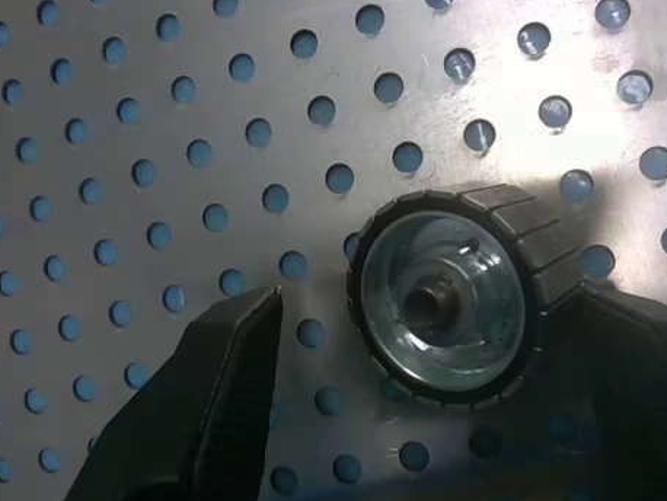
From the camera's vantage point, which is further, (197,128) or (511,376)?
(197,128)

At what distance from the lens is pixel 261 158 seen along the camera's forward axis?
121 millimetres

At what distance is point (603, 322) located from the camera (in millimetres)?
92

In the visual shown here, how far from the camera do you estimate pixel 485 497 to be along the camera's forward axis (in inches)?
4.24

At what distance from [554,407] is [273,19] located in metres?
0.096

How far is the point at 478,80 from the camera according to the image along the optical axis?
0.109 metres

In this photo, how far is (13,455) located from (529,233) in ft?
0.434

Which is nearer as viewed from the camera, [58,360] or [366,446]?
[366,446]

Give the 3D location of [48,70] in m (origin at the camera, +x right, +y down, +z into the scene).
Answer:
(-0.068, -0.043, 0.138)

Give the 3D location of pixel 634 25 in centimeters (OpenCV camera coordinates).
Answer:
(5.5, -4.1, 10.0)

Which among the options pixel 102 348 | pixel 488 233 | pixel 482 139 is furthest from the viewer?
pixel 102 348

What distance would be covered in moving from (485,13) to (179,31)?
6.6 cm

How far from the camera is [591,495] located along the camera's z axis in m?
0.102

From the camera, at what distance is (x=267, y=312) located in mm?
103

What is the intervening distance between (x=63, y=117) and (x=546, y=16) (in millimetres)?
109

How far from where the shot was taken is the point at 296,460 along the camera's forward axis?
0.119m

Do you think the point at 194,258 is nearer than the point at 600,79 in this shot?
No

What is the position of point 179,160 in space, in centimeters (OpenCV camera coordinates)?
(-3.4, -2.0, 12.7)

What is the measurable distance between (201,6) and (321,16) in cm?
2.8

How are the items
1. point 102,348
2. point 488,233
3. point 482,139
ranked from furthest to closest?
point 102,348 → point 482,139 → point 488,233

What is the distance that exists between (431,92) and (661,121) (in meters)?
0.042

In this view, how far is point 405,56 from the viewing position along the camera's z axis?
0.113 meters

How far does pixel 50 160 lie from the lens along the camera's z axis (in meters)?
0.138
